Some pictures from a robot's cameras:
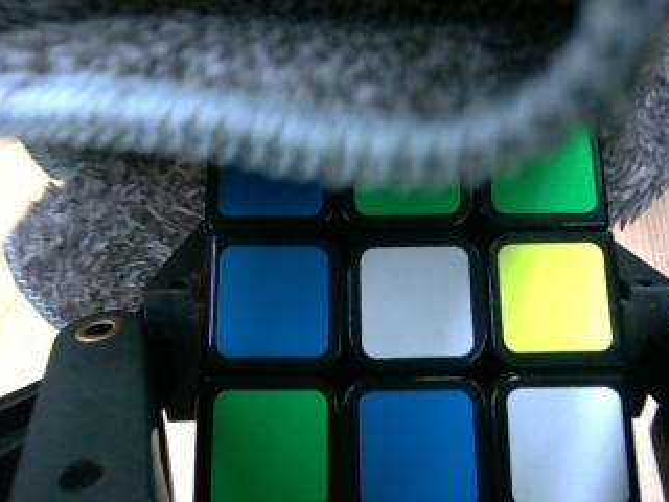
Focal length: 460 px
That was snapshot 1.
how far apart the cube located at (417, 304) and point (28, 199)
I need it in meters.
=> 0.293 m
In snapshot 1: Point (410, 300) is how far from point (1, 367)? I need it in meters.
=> 0.235 m
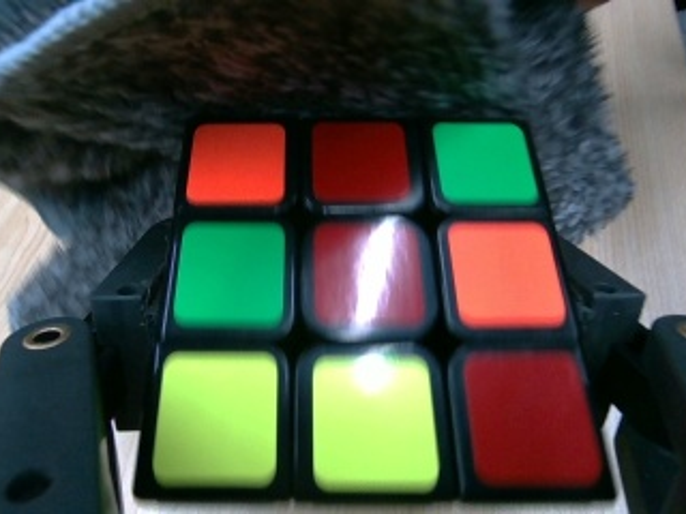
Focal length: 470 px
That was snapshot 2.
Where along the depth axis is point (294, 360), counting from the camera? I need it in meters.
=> 0.071 m
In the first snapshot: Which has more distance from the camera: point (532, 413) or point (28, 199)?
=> point (28, 199)
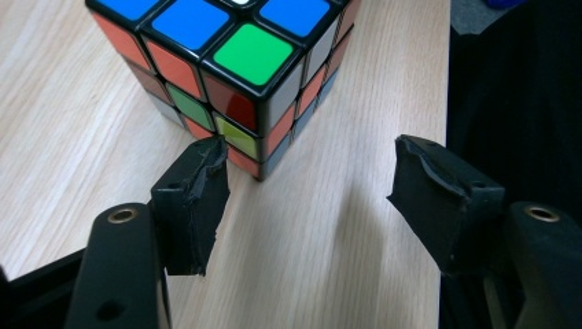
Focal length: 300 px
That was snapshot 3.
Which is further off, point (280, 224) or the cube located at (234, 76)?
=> point (280, 224)
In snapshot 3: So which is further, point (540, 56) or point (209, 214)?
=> point (540, 56)
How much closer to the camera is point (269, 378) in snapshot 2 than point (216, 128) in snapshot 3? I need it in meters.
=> 0.020 m
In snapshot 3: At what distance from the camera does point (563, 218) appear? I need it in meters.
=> 0.061 m
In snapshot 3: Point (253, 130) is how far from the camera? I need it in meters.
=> 0.074 m
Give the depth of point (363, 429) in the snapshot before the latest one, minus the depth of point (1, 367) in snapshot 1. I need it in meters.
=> -0.158 m
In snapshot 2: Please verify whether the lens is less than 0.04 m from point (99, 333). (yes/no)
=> no
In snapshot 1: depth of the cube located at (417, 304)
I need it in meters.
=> 0.070 m
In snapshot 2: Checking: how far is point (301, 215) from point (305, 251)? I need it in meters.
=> 0.007 m
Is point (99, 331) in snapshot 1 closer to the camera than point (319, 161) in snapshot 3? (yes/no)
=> yes
